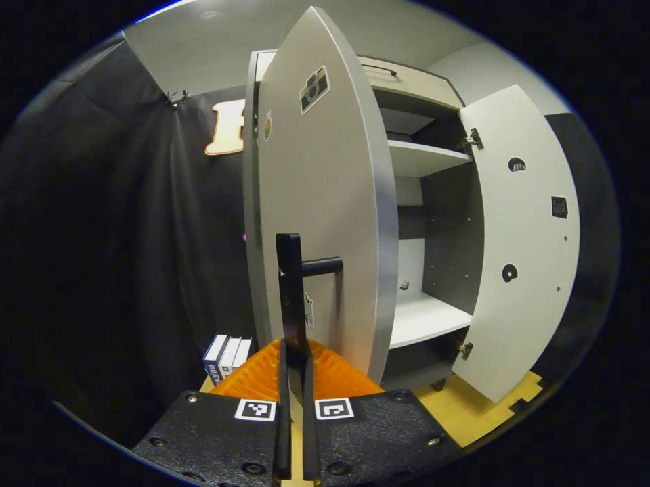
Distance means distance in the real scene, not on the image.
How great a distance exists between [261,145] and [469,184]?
46.2 centimetres

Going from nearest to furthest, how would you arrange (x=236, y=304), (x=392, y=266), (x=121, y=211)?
(x=392, y=266)
(x=121, y=211)
(x=236, y=304)

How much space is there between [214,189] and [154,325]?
0.565 metres

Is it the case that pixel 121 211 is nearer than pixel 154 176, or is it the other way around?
pixel 121 211

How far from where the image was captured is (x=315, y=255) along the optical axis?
16.3cm

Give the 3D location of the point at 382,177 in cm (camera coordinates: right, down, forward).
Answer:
(3.1, -3.8, 10.4)

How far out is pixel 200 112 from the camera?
0.599m

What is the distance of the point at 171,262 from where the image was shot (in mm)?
618

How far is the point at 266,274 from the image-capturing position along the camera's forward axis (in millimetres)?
296

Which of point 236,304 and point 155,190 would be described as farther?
point 236,304

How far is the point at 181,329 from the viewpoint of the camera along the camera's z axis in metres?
0.598

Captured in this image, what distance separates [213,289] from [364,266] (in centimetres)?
75.1

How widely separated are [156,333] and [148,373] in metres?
0.160

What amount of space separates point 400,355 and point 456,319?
23.8 cm

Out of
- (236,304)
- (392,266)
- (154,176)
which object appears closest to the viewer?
(392,266)

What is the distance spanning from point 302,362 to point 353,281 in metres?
0.061

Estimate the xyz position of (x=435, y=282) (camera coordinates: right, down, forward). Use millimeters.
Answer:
(352, 134, 609)

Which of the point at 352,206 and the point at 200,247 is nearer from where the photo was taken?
the point at 352,206

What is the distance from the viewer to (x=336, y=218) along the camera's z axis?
13.6 centimetres

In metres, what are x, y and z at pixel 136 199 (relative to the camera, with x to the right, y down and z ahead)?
(-0.558, -0.157, 0.454)

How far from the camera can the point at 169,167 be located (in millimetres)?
609

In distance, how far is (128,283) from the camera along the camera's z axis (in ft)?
1.312

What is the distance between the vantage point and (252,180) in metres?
0.288
